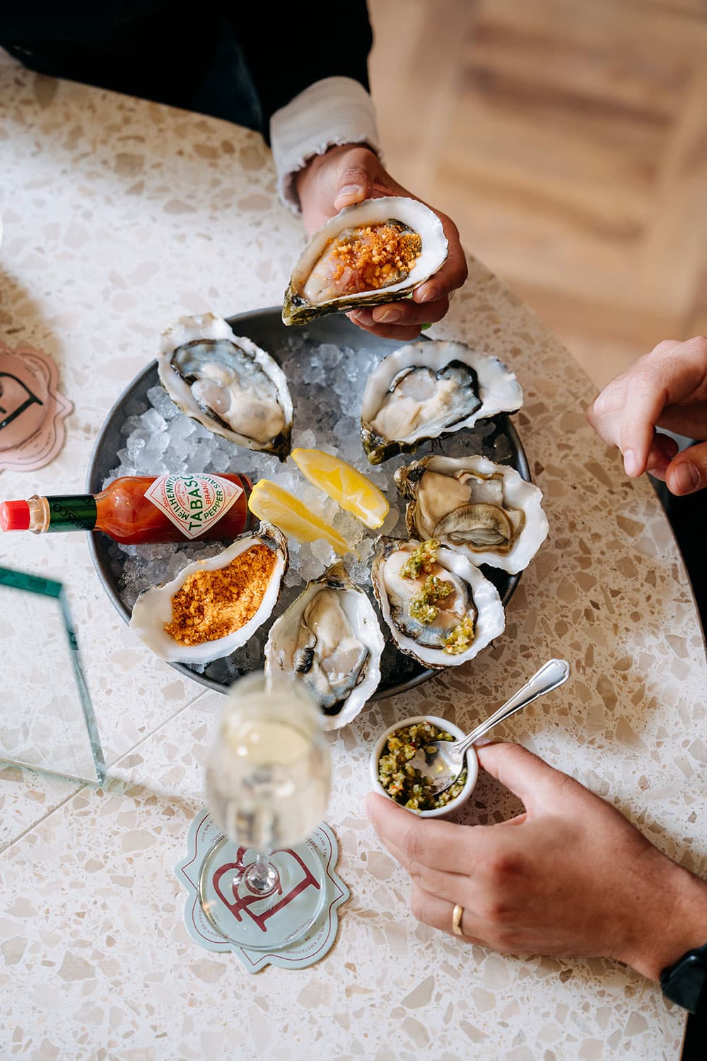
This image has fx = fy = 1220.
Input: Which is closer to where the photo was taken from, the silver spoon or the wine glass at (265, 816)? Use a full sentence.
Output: Checking the silver spoon against the wine glass at (265, 816), the one with less depth is the wine glass.
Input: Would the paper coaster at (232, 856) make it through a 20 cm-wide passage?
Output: Yes
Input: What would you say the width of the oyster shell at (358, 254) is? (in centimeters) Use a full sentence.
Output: A grasp on the oyster shell at (358, 254) requires a jaw opening of about 6.2 cm.
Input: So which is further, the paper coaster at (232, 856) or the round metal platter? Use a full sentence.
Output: Of the paper coaster at (232, 856) and the round metal platter, the one sitting further away is the round metal platter.
